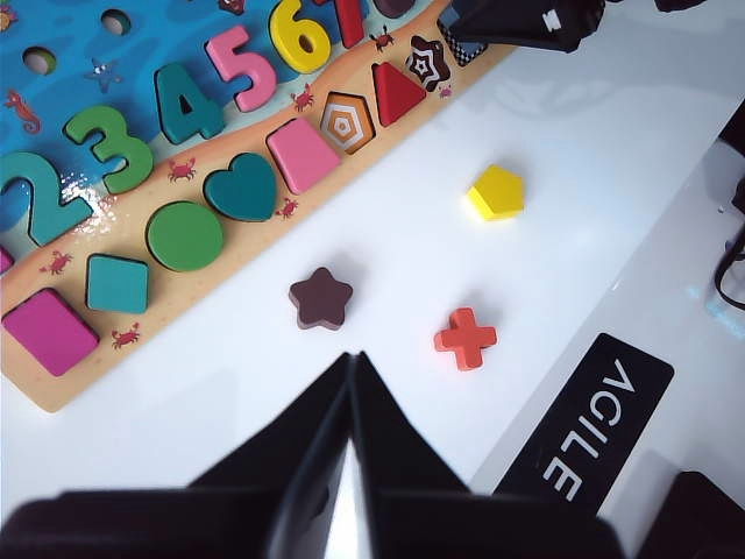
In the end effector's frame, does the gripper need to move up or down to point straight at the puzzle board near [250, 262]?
In the tool frame, the vertical direction toward the puzzle board near [250, 262] is down.

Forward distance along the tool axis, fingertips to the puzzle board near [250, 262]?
The forward distance from the fingertips along the gripper's axis to the puzzle board near [250, 262] is 137 millimetres.

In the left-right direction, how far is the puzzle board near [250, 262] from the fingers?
I need to move sideways to line up with the puzzle board near [250, 262], and the move is 70 millimetres to the left.

